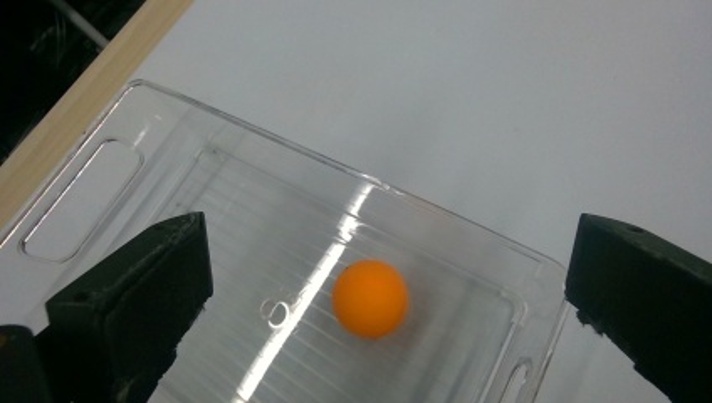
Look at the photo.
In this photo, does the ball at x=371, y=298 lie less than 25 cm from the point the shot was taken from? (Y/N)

Y

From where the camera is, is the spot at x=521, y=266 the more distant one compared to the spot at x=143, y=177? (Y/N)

N

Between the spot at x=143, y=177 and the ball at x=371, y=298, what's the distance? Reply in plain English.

Straight-line distance, the spot at x=143, y=177 to the ball at x=371, y=298: 22.4 cm.

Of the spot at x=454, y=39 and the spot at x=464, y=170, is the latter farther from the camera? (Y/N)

N

